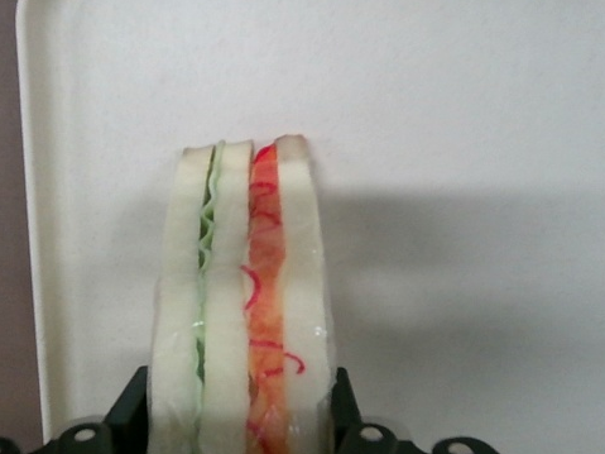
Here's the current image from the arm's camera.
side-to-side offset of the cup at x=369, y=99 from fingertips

I don't see any cup in this image.

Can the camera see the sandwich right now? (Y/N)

Y.

